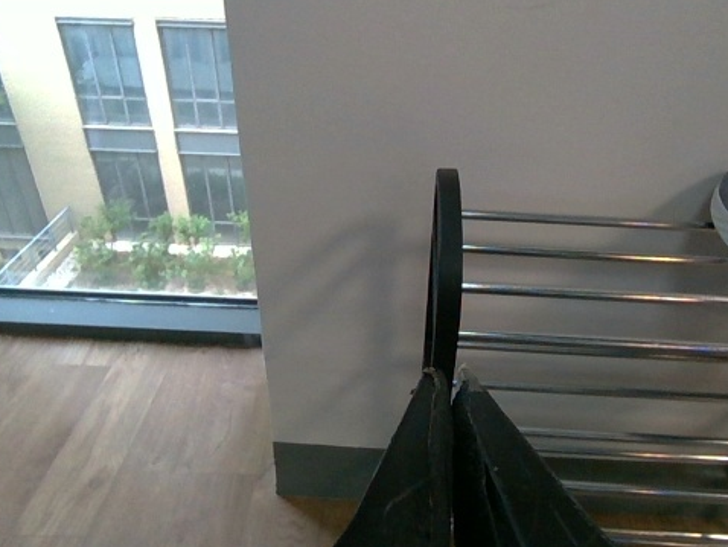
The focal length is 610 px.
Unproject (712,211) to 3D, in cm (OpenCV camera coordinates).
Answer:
(29.9, -5.4, 50.5)

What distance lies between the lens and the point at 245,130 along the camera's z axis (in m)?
0.563

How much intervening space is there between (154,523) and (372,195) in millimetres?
575

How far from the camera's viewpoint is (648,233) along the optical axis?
55.9 centimetres

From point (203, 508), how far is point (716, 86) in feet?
2.636

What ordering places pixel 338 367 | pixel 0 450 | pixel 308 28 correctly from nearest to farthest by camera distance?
pixel 308 28, pixel 338 367, pixel 0 450

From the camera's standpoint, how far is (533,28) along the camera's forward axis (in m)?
0.484

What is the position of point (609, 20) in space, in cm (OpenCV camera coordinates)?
(19.8, -20.3, 47.3)

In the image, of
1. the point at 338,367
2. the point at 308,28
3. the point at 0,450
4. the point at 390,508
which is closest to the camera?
the point at 390,508

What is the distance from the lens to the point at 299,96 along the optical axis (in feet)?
1.765

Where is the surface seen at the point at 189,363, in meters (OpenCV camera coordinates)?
(-0.320, 0.165, 1.136)

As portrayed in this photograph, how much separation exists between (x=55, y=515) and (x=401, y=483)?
37.49 inches

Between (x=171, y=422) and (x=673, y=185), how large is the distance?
0.827 m

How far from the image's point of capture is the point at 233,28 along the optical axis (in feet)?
1.679

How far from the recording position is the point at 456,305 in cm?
37.3

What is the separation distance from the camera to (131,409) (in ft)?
3.406

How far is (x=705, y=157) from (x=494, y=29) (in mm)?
218

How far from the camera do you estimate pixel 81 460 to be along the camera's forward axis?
0.944 m

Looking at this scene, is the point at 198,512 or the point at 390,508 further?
the point at 198,512

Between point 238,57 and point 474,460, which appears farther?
point 238,57

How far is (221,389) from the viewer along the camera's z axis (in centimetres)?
107.3

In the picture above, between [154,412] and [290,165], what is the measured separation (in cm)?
62.9

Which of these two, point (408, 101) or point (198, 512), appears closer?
point (408, 101)
